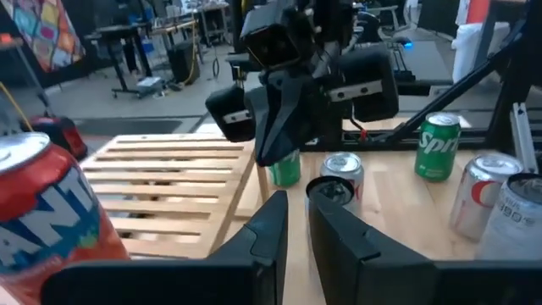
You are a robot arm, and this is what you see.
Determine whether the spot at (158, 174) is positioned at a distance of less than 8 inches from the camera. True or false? False.
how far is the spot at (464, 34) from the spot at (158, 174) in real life Around 143.2 inches.
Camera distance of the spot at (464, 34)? Around 114.9 inches.
